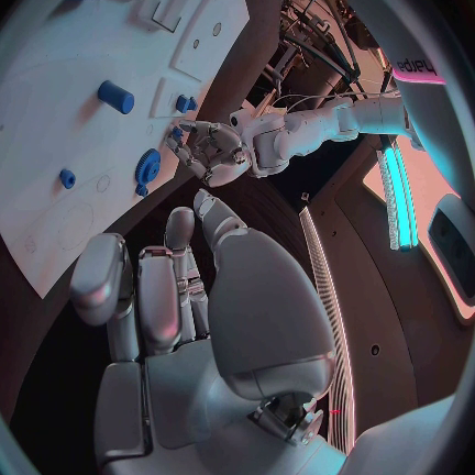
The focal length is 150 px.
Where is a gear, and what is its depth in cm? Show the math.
Pixel: (147, 167)
Edges: (136, 191), (156, 151)
Size in the image = sqrt((156 - 136)^2 + (191 - 151)^2) = 45 px
Physical size ≈ 7.5 cm
Distance from the camera = focal length * physical size / size in the image = 150 * 7.5 / 45 = 25.0 cm
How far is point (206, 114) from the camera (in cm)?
35.0
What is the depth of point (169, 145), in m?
0.254
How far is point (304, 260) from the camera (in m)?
1.880
